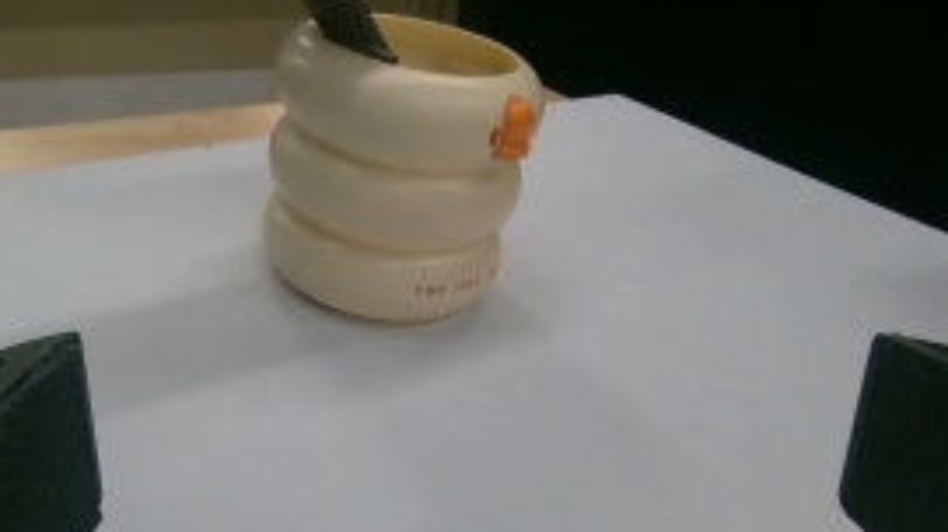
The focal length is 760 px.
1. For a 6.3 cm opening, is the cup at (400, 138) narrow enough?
no
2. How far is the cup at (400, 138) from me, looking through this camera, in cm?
25.8
